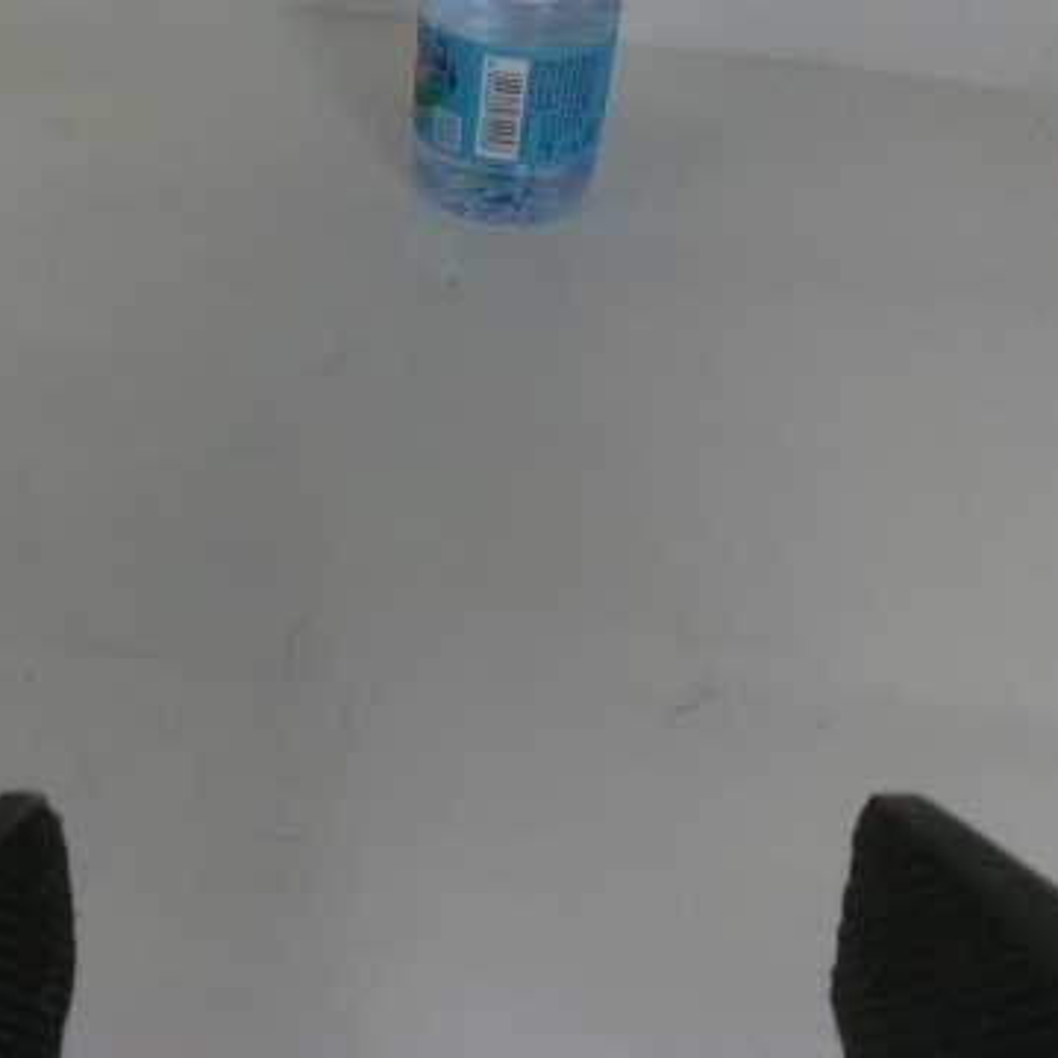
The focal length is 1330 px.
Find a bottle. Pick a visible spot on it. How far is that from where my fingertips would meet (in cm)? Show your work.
Where the fingertips would meet: at (468, 882), depth ≈ 11.9 cm
Bottle: at (515, 57), depth ≈ 43.3 cm
Forward = object depth - fingertip depth = 43.3 - 11.9 = 31.4 cm
Right of the fingertips ≈ 3.3 cm
Down from the fingertips ≈ -18.4 cm
Total distance = √(forward² + right² + down²) = √(31.4² + 3.3² + (-18.4)²) = 36.5 cm
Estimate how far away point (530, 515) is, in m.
0.35
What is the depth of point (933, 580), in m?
0.34
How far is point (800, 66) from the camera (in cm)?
59.6
